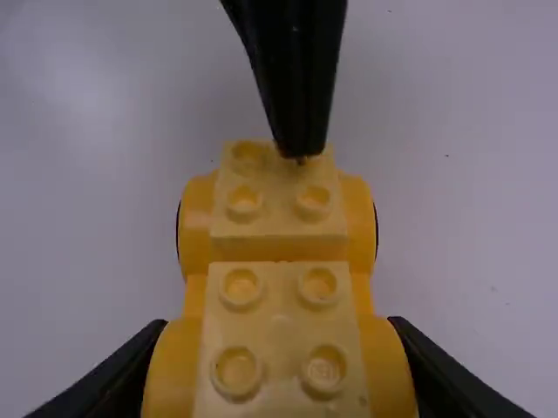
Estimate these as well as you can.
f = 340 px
range to the car seen at (281, 336) from gripper tips: 0.03 meters
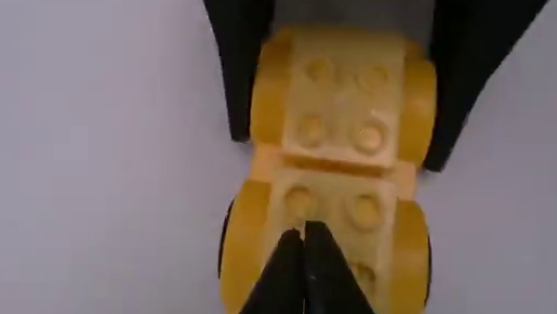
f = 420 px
range to the car seen at (342, 102) from gripper tips: 0.04 meters
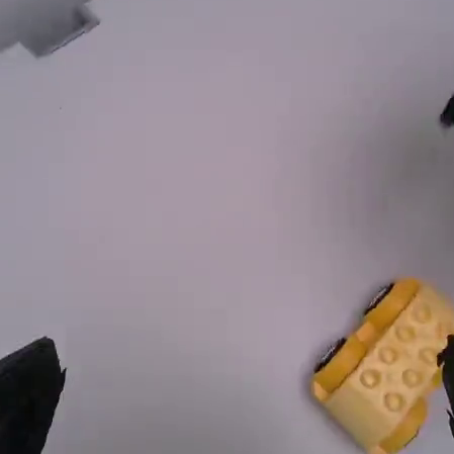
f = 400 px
range to the yellow car seen at (398, 367) from gripper tips: 0.15 meters
